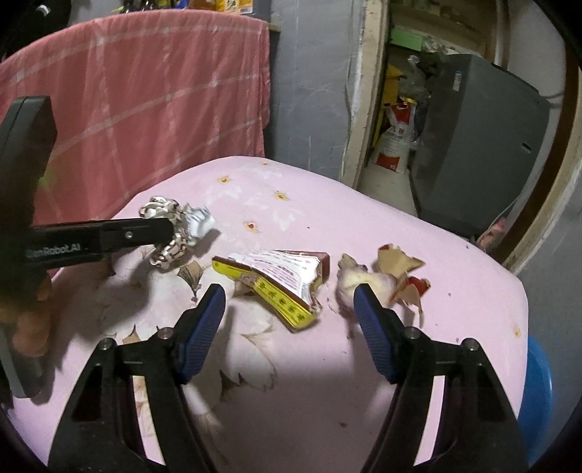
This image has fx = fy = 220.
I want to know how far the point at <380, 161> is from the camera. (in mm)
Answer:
approximately 1372 millimeters
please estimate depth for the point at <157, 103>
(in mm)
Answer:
approximately 234 millimeters
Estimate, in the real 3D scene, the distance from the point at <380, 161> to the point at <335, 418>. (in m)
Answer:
approximately 1.533 meters
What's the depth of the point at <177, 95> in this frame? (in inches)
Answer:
approximately 10.2 inches
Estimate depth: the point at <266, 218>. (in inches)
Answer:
approximately 8.1 inches
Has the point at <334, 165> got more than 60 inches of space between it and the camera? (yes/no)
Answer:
no
